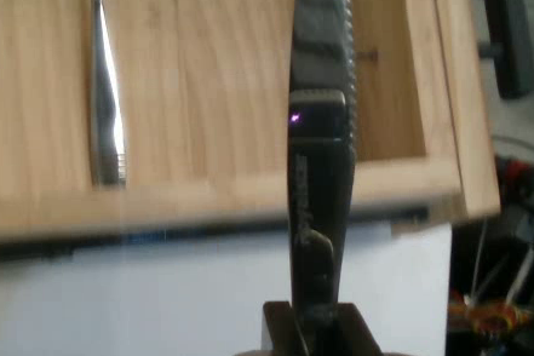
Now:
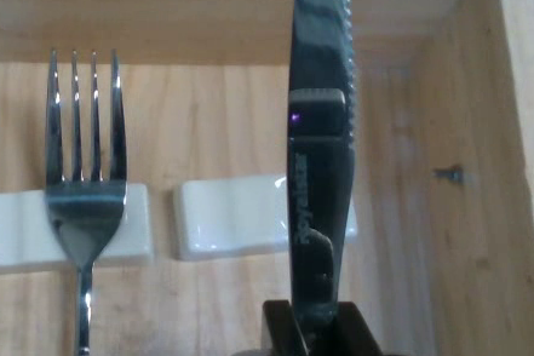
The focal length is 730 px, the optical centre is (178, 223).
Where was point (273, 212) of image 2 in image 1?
out of view
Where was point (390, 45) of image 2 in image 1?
out of view
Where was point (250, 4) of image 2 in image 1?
out of view
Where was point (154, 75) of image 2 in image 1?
out of view
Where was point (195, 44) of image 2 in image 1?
out of view
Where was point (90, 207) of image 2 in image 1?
out of view
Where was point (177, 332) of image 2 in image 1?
out of view
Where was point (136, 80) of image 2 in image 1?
out of view
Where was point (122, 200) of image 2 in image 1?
out of view
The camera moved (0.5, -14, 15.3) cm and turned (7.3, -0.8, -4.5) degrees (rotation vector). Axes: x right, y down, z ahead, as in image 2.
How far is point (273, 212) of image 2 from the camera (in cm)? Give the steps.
Same point in image 1: out of view, so can't triangulate
Depth ≈ 32.2 cm
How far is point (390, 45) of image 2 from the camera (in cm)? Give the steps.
Same point in image 1: out of view, so can't triangulate
Depth ≈ 33.7 cm
